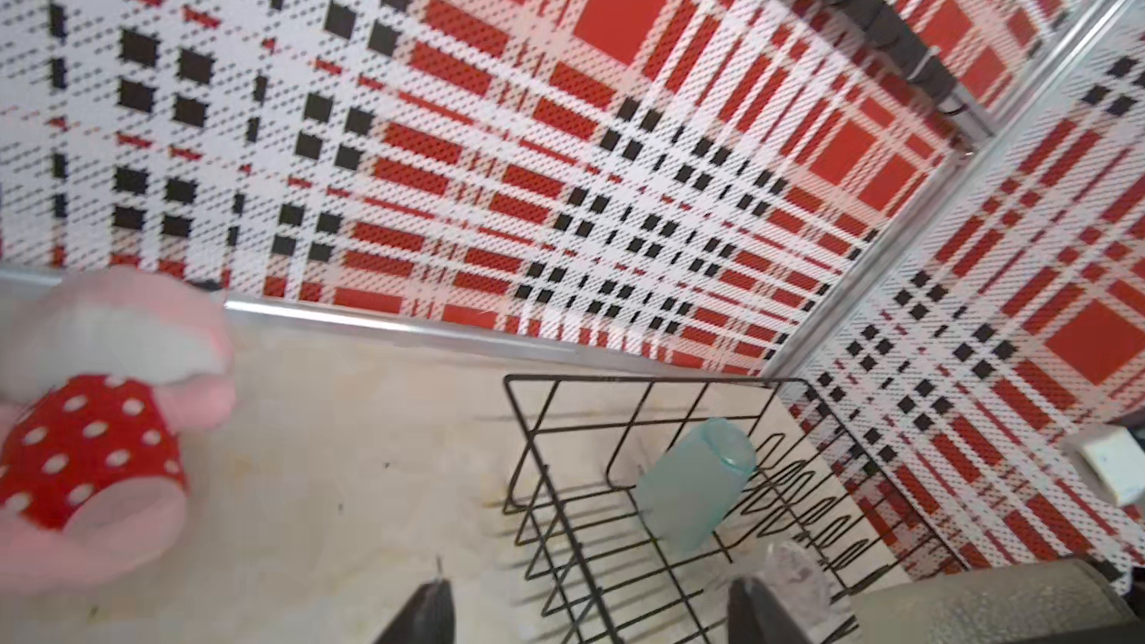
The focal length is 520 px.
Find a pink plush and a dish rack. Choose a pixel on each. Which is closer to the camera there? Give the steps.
Pink plush: at (114, 359), depth ~ 29.0 cm
Dish rack: at (664, 625), depth ~ 43.2 cm
Comparison: 29.0 < 43.2
Closer: pink plush
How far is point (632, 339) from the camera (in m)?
0.757
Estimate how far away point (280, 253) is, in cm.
48.8
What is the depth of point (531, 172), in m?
0.528
